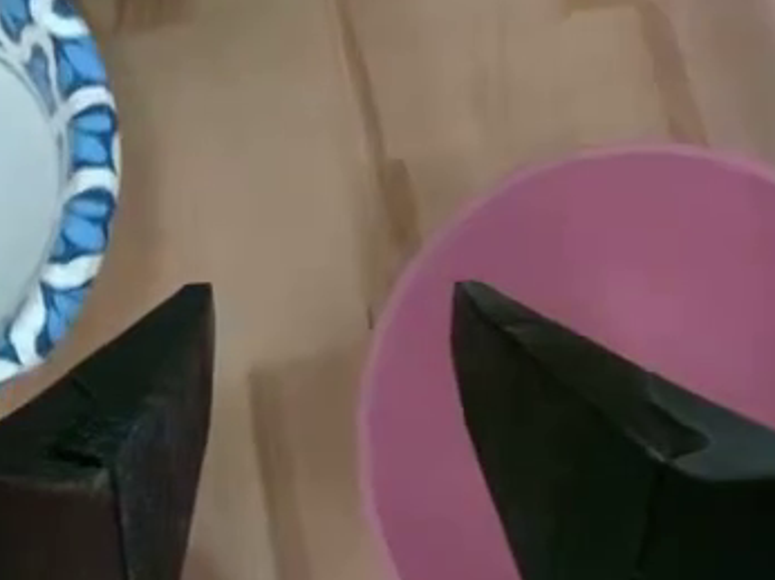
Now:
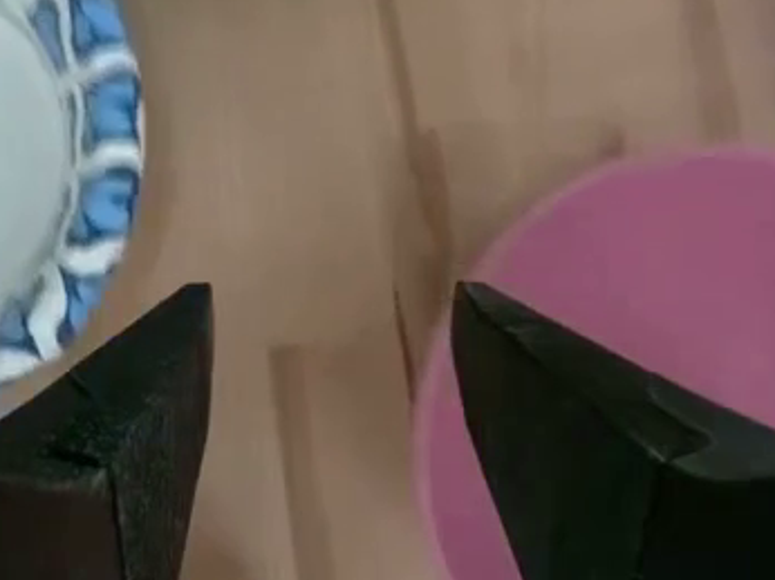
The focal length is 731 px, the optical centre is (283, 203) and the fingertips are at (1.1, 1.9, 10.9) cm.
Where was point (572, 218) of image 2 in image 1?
[512, 210]
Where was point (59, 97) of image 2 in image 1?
[52, 138]
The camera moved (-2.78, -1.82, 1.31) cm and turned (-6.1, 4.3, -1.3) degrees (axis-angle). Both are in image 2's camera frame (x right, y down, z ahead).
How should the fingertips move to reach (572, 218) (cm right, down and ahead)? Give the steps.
Match in image 1: (512, 210)
Lens distortion: small
Without the rotation = (512, 210) rotated by (6.1, -4.3, 1.3) degrees = (454, 137)
Shift in x = 454 - 572 = -118 px
Pixels from centre = 454 - 283 = 171 px
Depth = (focal length * move right - pixels from centre * move ahead) / shift = (731 * (-2.78) - 171 * 1.31) / (-118) = (-2032.18 - 224.01) / (-118) = -2256.19 / (-118) = 19.1 cm
Right of the camera = (x - centre x) * depth / focal length = (572 - 283) * 19.1 / 731 = 7.6 cm
Down from the camera = (y - centre y) * depth / focal length = (218 - 203) * 19.1 / 731 = 0.4 cm
From the fingertips = (right, down, depth) - fingertips = (7.6, 0.4, 19.1) - (1.1, 1.9, 10.9) = (6.5, -1.5, 8.2) cm
Between the fingers? no
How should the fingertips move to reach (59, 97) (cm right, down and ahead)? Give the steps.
Match in image 1: (52, 138)
Lens distortion: small
Without the rotation = (52, 138) rotated by (6.1, -4.3, 1.3) degrees = (-12, 49)
Shift in x = -12 - 59 = -71 px
Pixels from centre = -12 - 283 = -295 px
Depth = (focal length * move right - pixels from centre * move ahead) / shift = (731 * (-2.78) - (-295) * 1.31) / (-71) = (-2032.18 - (-386.45)) / (-71) = -1645.73 / (-71) = 23.2 cm
Right of the camera = (x - centre x) * depth / focal length = (59 - 283) * 23.2 / 731 = -7.1 cm
Down from the camera = (y - centre y) * depth / focal length = (97 - 203) * 23.2 / 731 = -3.4 cm
From the fingertips = (right, down, depth) - fingertips = (-7.1, -3.4, 23.2) - (1.1, 1.9, 10.9) = (-8.2, -5.3, 12.3) cm
Between the fingers? no
